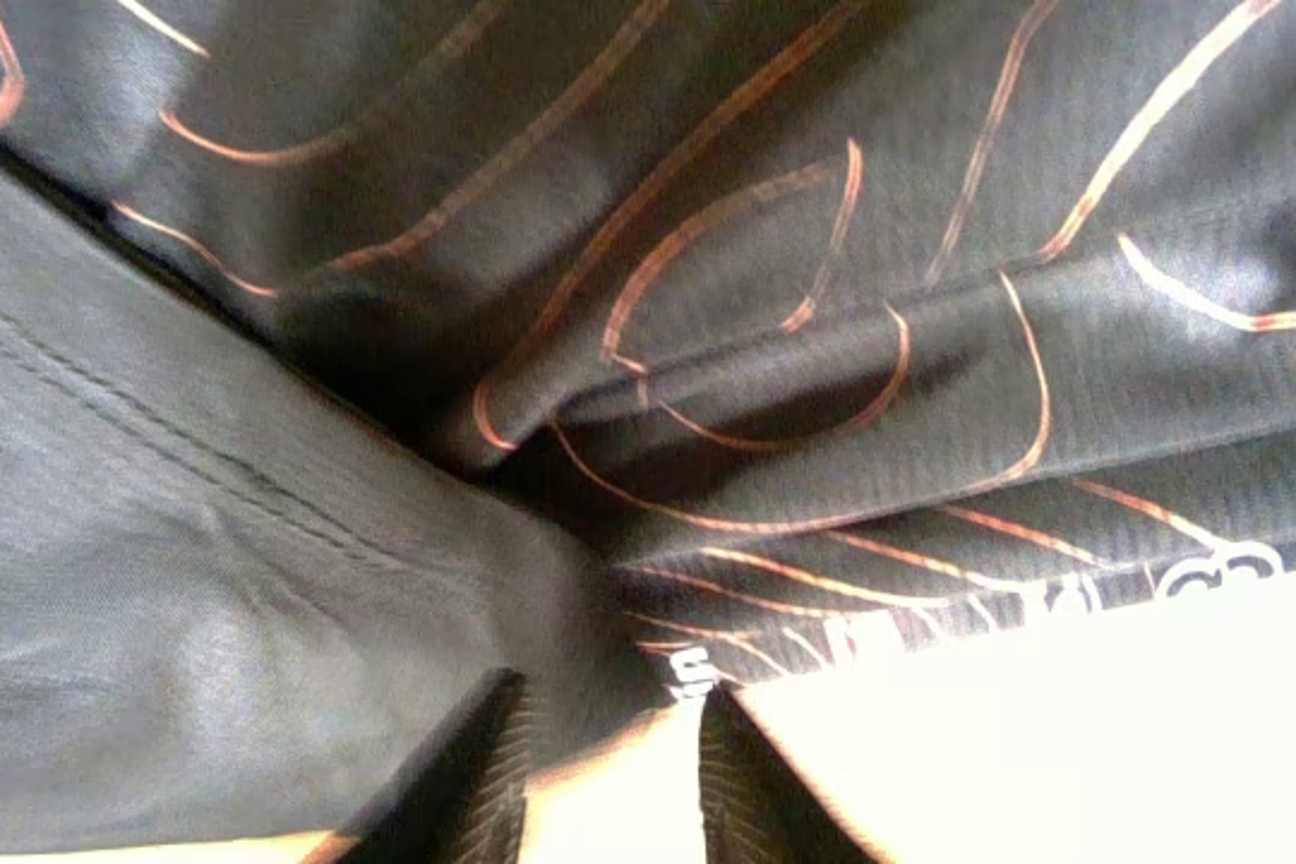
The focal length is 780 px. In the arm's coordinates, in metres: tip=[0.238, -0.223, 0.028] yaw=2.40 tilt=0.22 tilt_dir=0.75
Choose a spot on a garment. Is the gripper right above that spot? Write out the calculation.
Garment: pixel (865, 291)
Spot straight below the gripper: (617, 523)
Error right in the image ≈ 0.029 m
Error up in the image ≈ 0.041 m
Image right, in the arm's axes = (cos(yaw), sin(yaw)) = (cos(2.40), sin(2.40)) = (-0.737, 0.675)
Image up, in the arm's axes = (-sin(yaw), cos(yaw)) = (-0.675, -0.737)
Move = error right · image right + error up · image up = 0.029 · (-0.737, 0.675) + 0.041 · (-0.675, -0.737) = (-0.049, -0.011) m
Goal = tip + move = (0.238, -0.223) + (-0.049, -0.011) = (0.189, -0.234) m
Length of the move = √((-0.049)² + (-0.011)²) = 0.050 m
Lined up (within 0.02 m)? 0.050 ≥ 0.02, so no
